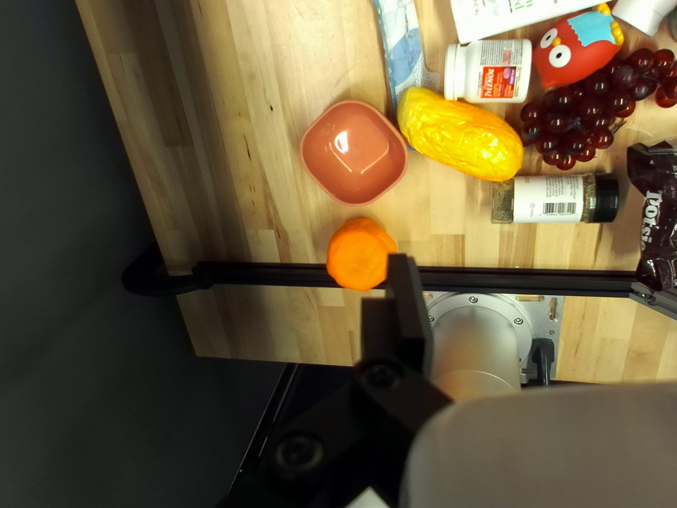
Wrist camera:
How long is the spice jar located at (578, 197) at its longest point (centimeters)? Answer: 10.5 centimeters
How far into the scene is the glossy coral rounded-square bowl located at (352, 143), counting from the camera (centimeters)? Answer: 51.4 centimeters
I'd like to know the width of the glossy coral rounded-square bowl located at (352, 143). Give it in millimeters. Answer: 95 millimeters
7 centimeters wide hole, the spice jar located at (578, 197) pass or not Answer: yes
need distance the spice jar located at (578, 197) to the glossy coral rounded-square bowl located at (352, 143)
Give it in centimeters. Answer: 21.2 centimeters
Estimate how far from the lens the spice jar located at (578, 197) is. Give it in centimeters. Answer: 46.1 centimeters
